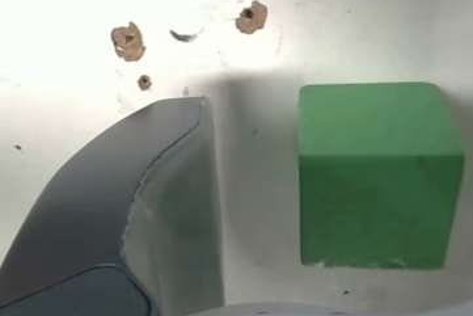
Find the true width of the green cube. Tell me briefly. Approximately 39 millimeters.
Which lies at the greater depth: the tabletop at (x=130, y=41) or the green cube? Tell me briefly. The tabletop lies farther out.
